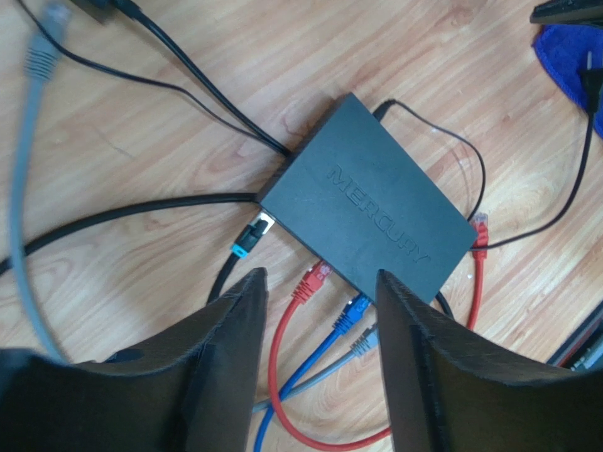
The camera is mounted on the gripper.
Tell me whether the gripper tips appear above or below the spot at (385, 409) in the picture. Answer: above
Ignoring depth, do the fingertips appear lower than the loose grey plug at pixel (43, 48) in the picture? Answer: yes
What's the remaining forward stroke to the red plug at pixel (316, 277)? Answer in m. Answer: 0.080 m
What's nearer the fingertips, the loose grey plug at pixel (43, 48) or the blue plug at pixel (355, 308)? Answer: the blue plug
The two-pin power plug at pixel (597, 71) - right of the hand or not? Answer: yes
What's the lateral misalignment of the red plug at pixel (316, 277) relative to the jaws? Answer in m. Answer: 0.005 m left
